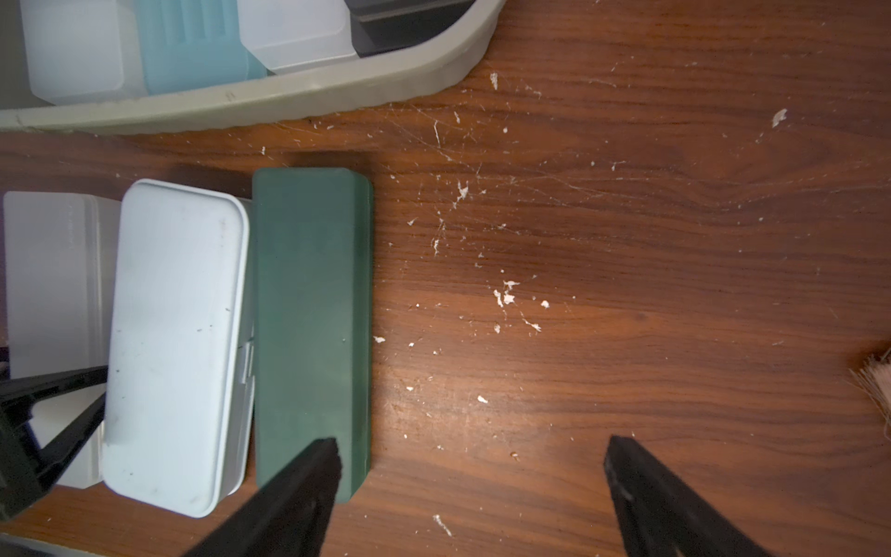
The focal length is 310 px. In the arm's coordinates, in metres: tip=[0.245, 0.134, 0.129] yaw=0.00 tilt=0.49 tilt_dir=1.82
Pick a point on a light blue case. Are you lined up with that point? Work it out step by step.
Light blue case: at (196, 55)
Where the gripper would land: (480, 362)
Gap right in the picture ≈ -0.183 m
Gap up in the picture ≈ 0.187 m
Picture right, in the arm's axes = (cos(yaw), sin(yaw)) = (cos(0.00), sin(0.00)) = (1.000, 0.000)
Picture up, in the arm's axes = (-sin(yaw), cos(yaw)) = (0.000, 1.000)
Move = gap right * picture right + gap up * picture up = -0.183 * (1.000, 0.000) + 0.187 * (0.000, 1.000) = (-0.183, 0.187) m
Goal = tip + move = (0.245, 0.134) + (-0.183, 0.187) = (0.062, 0.321) m
Length of the move = sqrt((-0.183)^2 + 0.187^2) = 0.262 m
Lined up (within 0.02 m)? 0.262 >= 0.02, so no
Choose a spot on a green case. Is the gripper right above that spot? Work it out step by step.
Green case: at (313, 211)
Where the gripper would land: (480, 362)
Gap right in the picture ≈ -0.102 m
Gap up in the picture ≈ 0.090 m
Picture right, in the arm's axes = (cos(yaw), sin(yaw)) = (cos(0.00), sin(0.00)) = (1.000, 0.000)
Picture up, in the arm's axes = (-sin(yaw), cos(yaw)) = (0.000, 1.000)
Move = gap right * picture right + gap up * picture up = -0.102 * (1.000, 0.000) + 0.090 * (0.000, 1.000) = (-0.102, 0.090) m
Goal = tip + move = (0.245, 0.134) + (-0.102, 0.090) = (0.143, 0.224) m
Length of the move = sqrt((-0.102)^2 + 0.090^2) = 0.136 m
Lined up (within 0.02 m)? 0.136 >= 0.02, so no
